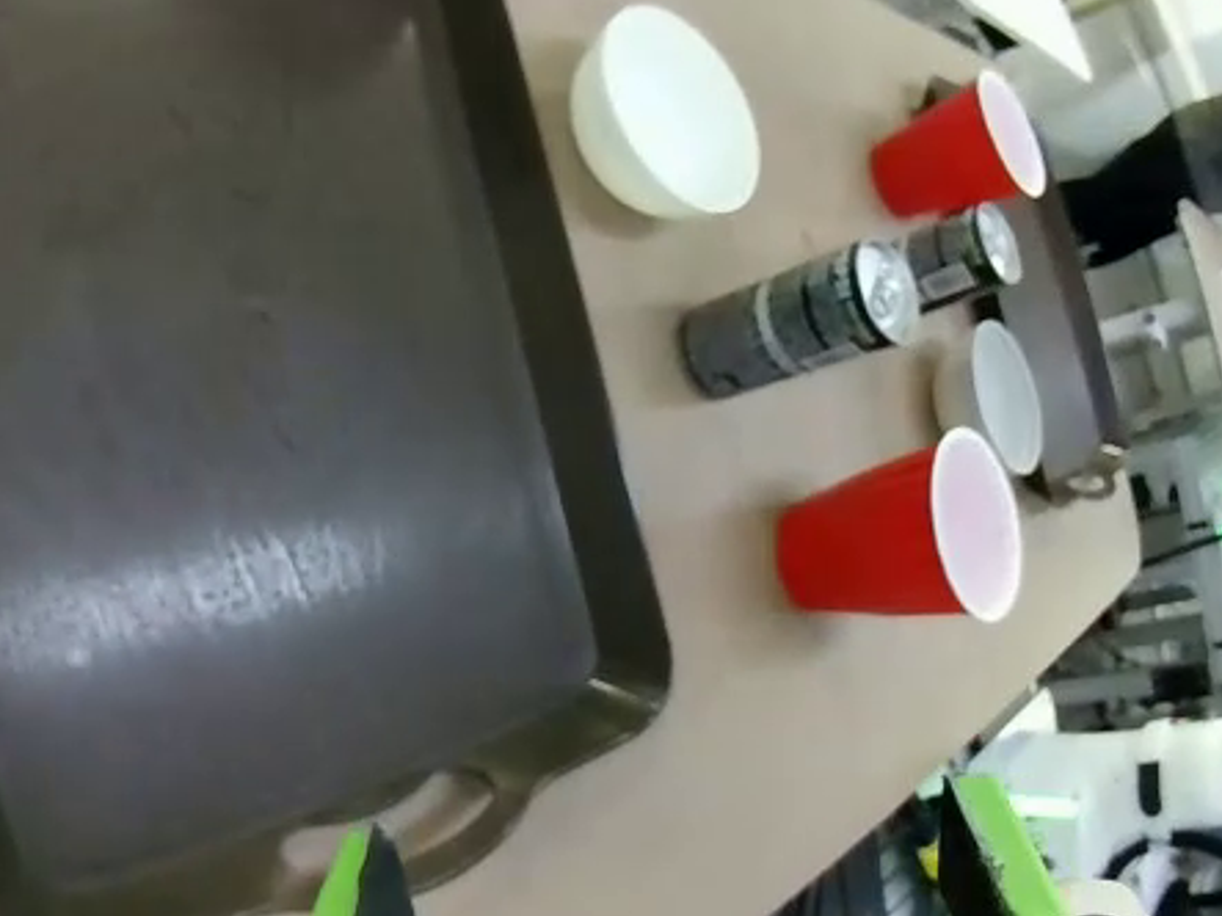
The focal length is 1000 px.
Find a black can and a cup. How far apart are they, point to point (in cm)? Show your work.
Black can: pixel (839, 307), depth ≈ 42.9 cm
Cup: pixel (919, 533), depth ≈ 45.3 cm
Offset across the image ≈ 11.1 cm
Depth offset = 45.3 - 42.9 = 2.4 cm
Distance = sqrt(offset across the image^2 + depth offset^2) = sqrt(11.1^2 + 2.4^2) = 11.4 cm
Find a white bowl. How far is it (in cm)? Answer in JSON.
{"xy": [657, 100], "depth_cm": 45.7}
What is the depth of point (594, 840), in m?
0.41
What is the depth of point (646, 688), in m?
0.42
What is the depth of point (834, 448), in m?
0.58
